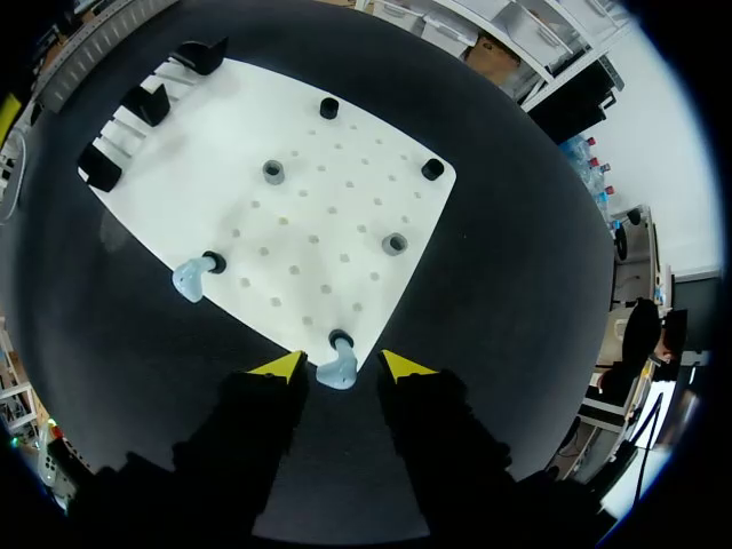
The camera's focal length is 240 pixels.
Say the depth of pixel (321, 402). around 130 mm
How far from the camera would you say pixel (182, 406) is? around 112 mm
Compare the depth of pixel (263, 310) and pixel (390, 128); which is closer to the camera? pixel (263, 310)
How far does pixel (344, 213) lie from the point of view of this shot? around 138 mm
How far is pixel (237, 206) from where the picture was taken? around 126 mm
